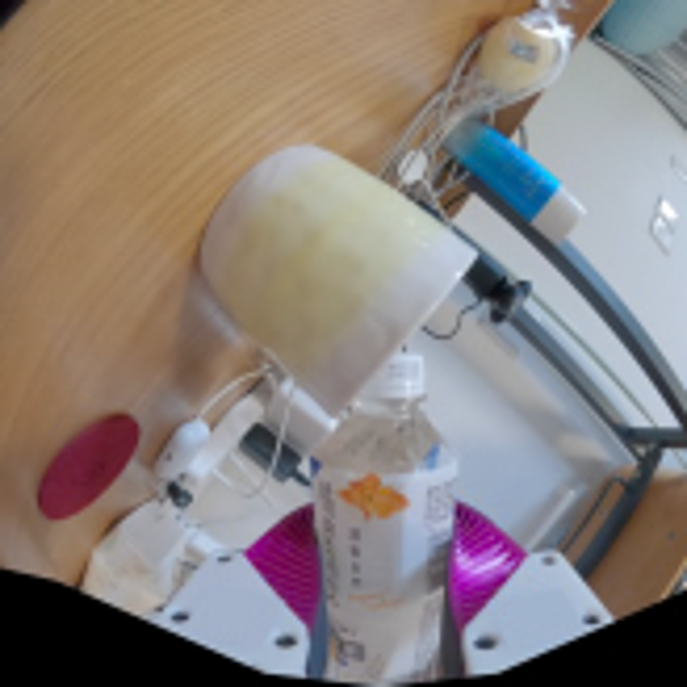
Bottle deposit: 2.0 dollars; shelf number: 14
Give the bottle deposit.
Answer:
2.0 dollars
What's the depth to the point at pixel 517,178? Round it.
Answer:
0.24 meters.
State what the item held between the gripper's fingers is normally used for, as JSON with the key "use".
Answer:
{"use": "holding a drink"}
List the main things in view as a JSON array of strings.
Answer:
["plastic bottle", "white and pale yellow cup-shaped object", "dark red disc", "blue tube with a white cap", "white cables", "wooden surface", "dark metal rails", "magenta gripper fingers"]
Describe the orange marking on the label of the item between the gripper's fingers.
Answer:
a leaf or flower shape
